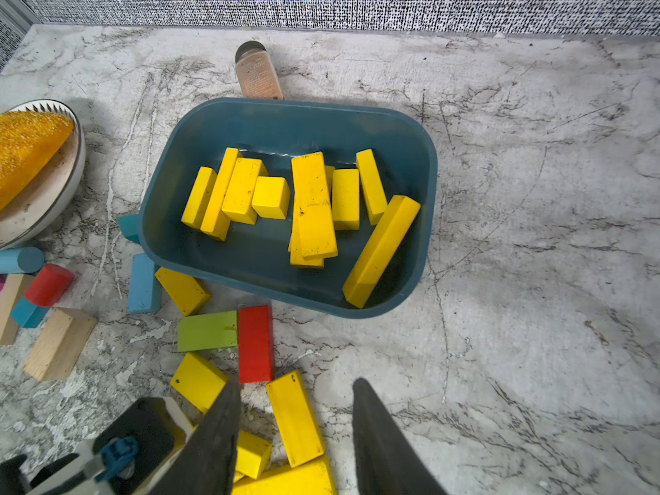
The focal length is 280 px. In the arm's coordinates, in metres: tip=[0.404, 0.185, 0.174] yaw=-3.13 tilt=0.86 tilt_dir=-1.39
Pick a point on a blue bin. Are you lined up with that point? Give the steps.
Blue bin: pixel (274, 131)
Going straight down, the gripper lands at: (332, 374)
Error right in the image ~ -0.047 m
Error up in the image ~ 0.215 m
Image right, in the arm's axes = (cos(yaw), sin(yaw)) = (cos(-3.13), sin(-3.13)) = (-1.000, -0.012)
Image up, in the arm's axes = (-sin(yaw), cos(yaw)) = (0.012, -1.000)
Move = error right * image right + error up * image up = -0.047 * (-1.000, -0.012) + 0.215 * (0.012, -1.000) = (0.050, -0.214) m
Goal = tip + move = (0.404, 0.185) + (0.050, -0.214) = (0.454, -0.029) m
Length of the move = sqrt(0.050**2 + (-0.214)**2) = 0.220 m
Lined up (within 0.02 m)? 0.220 >= 0.02, so no
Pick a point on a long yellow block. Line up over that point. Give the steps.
Long yellow block: pixel (195, 210)
Going straight down, the gripper lands at: (332, 374)
Error right in the image ~ -0.130 m
Error up in the image ~ 0.143 m
Image right, in the arm's axes = (cos(yaw), sin(yaw)) = (cos(-3.13), sin(-3.13)) = (-1.000, -0.012)
Image up, in the arm's axes = (-sin(yaw), cos(yaw)) = (0.012, -1.000)
Move = error right * image right + error up * image up = -0.130 * (-1.000, -0.012) + 0.143 * (0.012, -1.000) = (0.132, -0.141) m
Goal = tip + move = (0.404, 0.185) + (0.132, -0.141) = (0.536, 0.044) m
Length of the move = sqrt(0.132**2 + (-0.141)**2) = 0.193 m
Lined up to begin with (within 0.02 m)? 0.193 >= 0.02, so no
